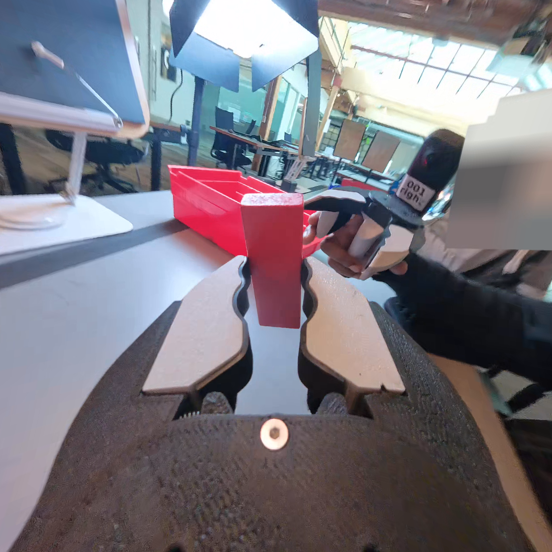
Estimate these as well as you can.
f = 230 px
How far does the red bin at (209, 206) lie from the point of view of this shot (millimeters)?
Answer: 422 mm
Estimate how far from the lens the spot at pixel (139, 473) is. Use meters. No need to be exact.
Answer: 0.04 m
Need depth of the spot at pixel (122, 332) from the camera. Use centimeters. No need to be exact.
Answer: 24 cm
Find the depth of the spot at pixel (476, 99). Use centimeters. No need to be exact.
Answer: 456 cm
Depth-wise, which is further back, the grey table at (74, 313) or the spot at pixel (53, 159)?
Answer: the spot at pixel (53, 159)
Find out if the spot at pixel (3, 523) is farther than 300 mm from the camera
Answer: no
